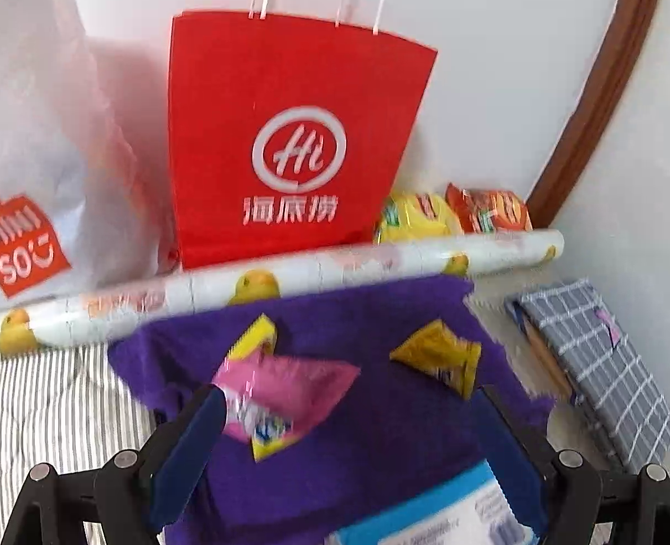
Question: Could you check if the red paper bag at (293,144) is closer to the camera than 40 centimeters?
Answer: yes

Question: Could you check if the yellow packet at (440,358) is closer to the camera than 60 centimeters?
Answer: yes

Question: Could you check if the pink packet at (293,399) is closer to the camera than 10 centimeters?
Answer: no

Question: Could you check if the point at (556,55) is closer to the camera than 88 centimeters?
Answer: yes

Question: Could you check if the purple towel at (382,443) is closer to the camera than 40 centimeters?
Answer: yes

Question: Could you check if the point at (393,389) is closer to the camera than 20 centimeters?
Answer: no

